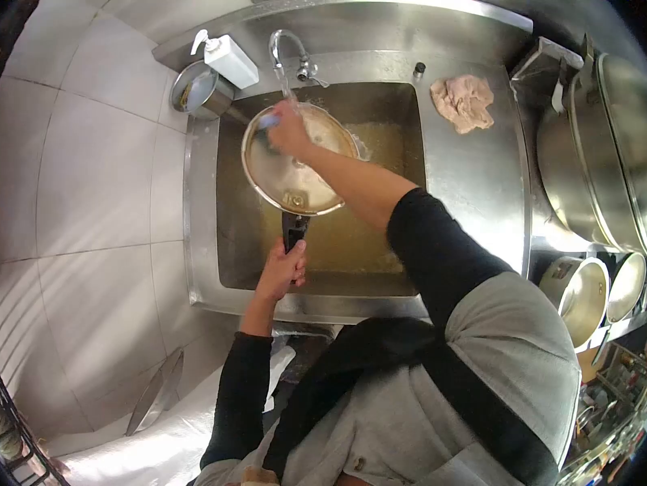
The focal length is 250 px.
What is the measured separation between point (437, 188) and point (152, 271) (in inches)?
27.05

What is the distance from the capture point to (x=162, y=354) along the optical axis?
0.49 meters

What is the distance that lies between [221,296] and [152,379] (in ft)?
1.00

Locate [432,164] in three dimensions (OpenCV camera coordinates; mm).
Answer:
(244, -174, 503)

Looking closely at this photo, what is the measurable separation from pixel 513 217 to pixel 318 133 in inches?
20.65

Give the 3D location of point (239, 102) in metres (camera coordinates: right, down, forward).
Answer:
(-0.231, -0.396, 0.591)

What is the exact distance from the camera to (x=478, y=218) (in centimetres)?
49.2

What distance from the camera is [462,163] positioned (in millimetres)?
493

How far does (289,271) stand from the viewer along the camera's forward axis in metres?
0.46

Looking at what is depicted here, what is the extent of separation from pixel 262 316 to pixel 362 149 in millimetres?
445

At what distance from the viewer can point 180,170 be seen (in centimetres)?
58.2

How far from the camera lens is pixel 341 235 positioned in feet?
2.71

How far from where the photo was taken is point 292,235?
484mm

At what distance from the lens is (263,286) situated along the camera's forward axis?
1.426 feet

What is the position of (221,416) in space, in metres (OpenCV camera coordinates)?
(-0.170, 0.295, 0.323)

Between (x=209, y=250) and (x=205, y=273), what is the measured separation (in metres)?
0.07

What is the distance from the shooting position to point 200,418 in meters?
0.35
